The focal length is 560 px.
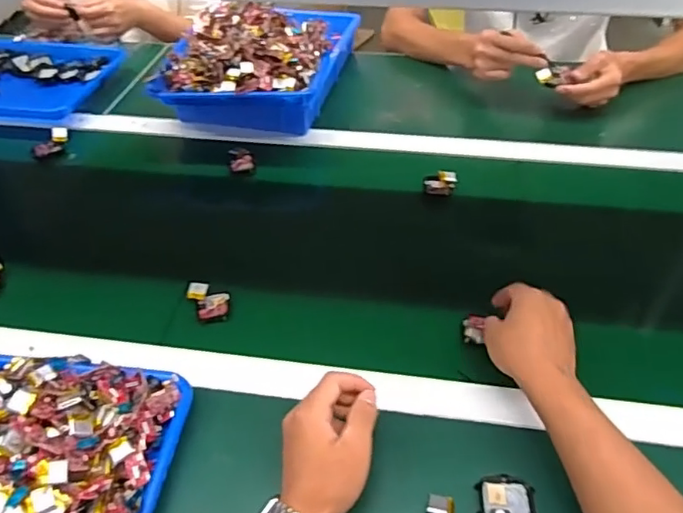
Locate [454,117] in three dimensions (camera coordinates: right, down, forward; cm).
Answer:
(19.3, -23.7, 95.8)

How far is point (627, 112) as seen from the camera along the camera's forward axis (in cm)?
103.6

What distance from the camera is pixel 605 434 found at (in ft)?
1.40

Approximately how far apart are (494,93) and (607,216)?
298 mm

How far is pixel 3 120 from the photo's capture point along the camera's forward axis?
875 millimetres

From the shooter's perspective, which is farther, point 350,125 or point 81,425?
point 350,125

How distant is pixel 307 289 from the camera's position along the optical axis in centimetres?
87.9

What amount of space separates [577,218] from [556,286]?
139 mm

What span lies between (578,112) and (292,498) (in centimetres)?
78.0

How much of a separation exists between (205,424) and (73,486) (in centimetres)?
11.9

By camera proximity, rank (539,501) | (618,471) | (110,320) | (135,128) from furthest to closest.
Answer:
1. (135,128)
2. (110,320)
3. (539,501)
4. (618,471)

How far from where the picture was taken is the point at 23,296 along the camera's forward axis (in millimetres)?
617

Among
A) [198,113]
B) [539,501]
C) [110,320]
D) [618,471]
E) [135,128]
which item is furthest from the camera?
[135,128]

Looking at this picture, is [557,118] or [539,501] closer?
[539,501]

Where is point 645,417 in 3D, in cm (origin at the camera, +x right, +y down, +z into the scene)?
(35.3, 18.6, 65.3)

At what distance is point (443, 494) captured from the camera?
1.556ft

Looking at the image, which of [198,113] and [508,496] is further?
[198,113]

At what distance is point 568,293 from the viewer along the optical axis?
1.04 m

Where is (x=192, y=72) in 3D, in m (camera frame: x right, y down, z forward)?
(-0.209, -0.257, 0.780)

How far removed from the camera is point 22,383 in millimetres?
491

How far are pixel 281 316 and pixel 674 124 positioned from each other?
0.77 m

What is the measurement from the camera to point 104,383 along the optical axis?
1.676 feet

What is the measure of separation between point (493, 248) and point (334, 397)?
2.298 ft
